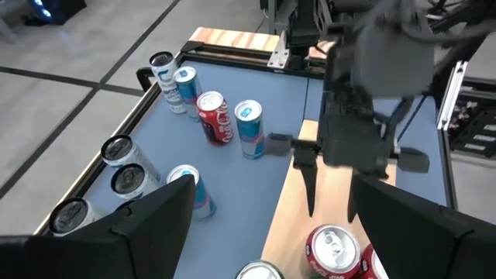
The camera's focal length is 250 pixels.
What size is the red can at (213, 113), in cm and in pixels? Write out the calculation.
Actual size ≈ 13.0 cm
Opposite edges: (209, 91), (219, 145)
Apparent size = √((219 − 209)² + (145 − 91)²) = 55 px
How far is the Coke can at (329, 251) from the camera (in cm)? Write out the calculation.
Actual size ≈ 6.1 cm
Opposite edges: (305, 251), (359, 251)
Apparent size = 359 − 305 = 54 px
Distance from the camera = focal length × actual size ÷ apparent size = 250 × 6.1 ÷ 54 = 28.2 cm
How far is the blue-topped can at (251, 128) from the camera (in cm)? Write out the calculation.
Actual size ≈ 4.9 cm
Opposite edges: (238, 130), (262, 128)
Apparent size = √((262 − 238)² + (130 − 128)²) = 24 px
Distance from the camera = focal length × actual size ÷ apparent size = 250 × 4.9 ÷ 24 = 51.0 cm
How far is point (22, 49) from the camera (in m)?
2.461
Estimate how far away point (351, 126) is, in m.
0.248
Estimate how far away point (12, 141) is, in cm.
172.8
